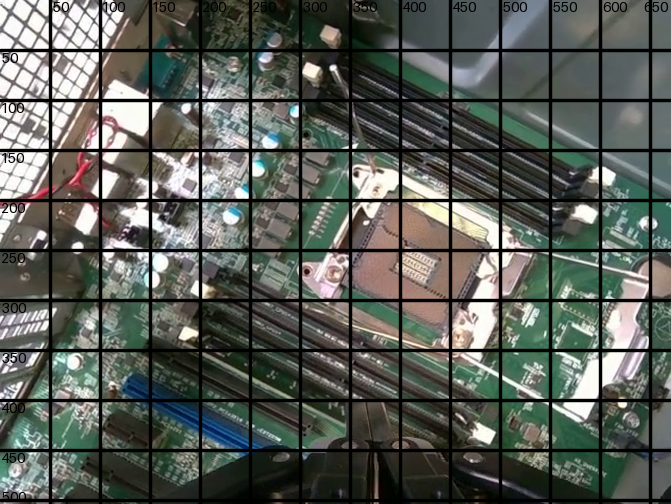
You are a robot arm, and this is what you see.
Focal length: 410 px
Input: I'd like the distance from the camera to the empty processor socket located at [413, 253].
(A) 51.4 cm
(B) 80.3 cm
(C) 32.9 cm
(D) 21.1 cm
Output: D
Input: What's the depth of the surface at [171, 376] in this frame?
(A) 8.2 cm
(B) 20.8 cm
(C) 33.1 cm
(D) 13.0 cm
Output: B
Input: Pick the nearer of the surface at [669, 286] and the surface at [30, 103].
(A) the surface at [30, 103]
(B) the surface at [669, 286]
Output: A
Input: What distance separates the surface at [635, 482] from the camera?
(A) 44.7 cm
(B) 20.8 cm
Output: B
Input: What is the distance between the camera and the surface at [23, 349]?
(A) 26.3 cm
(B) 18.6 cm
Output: B
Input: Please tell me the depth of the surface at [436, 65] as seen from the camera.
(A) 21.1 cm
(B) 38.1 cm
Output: A
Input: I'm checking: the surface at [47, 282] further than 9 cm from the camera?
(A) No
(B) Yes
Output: B
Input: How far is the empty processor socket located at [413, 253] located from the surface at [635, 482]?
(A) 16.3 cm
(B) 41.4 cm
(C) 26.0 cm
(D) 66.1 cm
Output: A
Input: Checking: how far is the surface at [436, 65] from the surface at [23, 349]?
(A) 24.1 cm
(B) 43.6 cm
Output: A
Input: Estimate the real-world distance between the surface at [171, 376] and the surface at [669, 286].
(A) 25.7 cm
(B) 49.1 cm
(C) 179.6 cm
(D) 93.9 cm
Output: A
